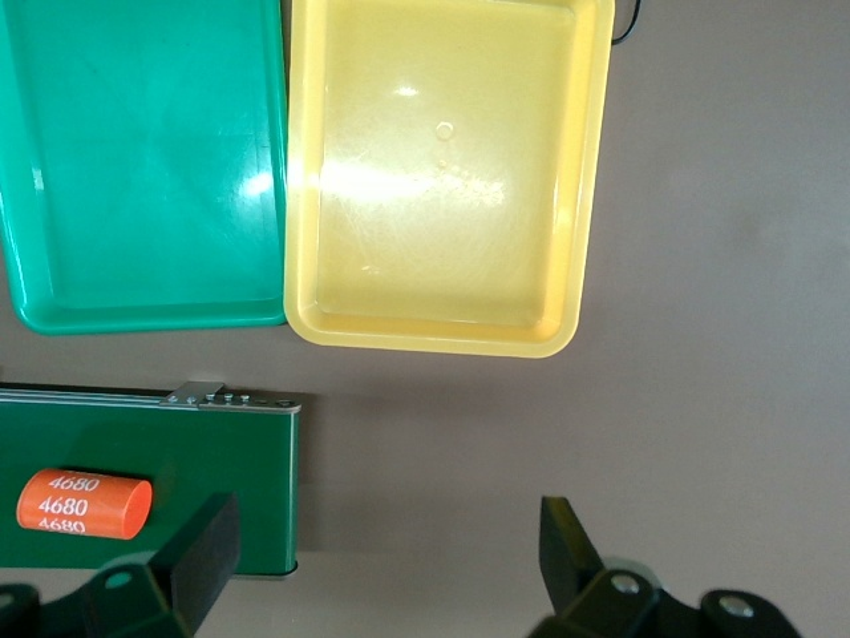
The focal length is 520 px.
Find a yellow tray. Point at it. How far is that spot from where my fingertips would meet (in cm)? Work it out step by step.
Where the fingertips would meet: pixel (394, 508), depth ≈ 16.4 cm
Yellow tray: pixel (438, 324), depth ≈ 48.4 cm
Ahead = object depth - fingertip depth = 48.4 - 16.4 = 32.0 cm
Right of the fingertips ≈ 2.1 cm
Down from the fingertips ≈ -5.6 cm
Total distance = sqrt(ahead^2 + right^2 + down^2) = sqrt(32.0^2 + 2.1^2 + (-5.6)^2) = 32.6 cm
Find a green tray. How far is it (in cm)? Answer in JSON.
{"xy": [133, 313], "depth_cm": 46.7}
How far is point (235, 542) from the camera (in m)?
0.147
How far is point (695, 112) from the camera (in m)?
0.468
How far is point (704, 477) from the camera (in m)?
0.530
